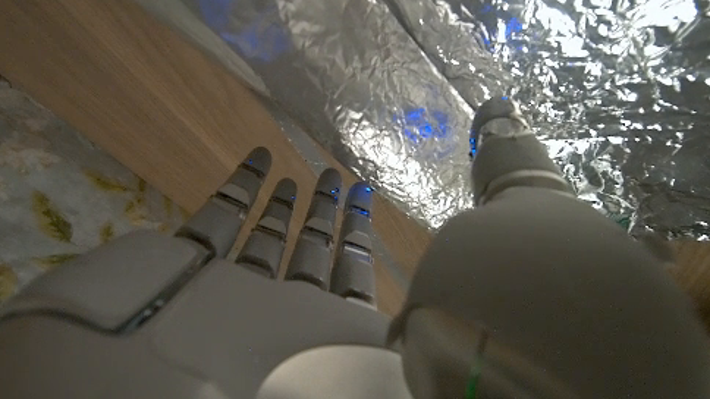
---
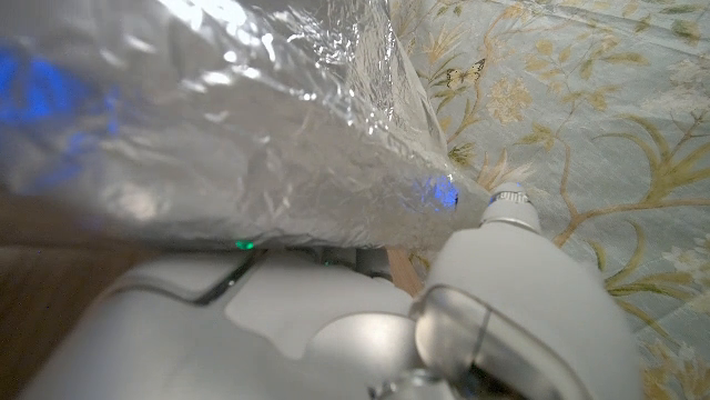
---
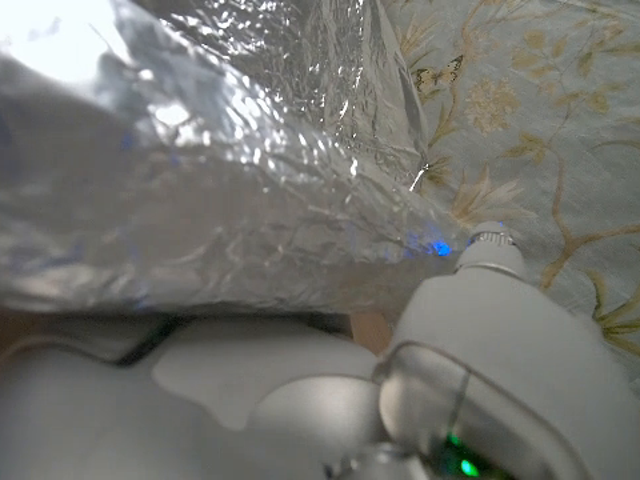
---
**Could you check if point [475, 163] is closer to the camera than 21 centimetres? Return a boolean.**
false

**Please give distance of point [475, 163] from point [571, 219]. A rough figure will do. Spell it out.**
fifteen centimetres

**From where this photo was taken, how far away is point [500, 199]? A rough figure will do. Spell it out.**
forty-four centimetres

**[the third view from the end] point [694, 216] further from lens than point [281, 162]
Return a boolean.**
false

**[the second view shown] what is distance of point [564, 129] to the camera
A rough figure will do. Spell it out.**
forty centimetres

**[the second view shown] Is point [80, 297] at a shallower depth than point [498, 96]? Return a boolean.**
true

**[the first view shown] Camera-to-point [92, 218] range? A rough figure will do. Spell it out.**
thirty-two centimetres

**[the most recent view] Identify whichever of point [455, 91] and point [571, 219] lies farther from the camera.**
point [455, 91]

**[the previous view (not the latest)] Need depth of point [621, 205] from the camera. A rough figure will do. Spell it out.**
thirty-four centimetres

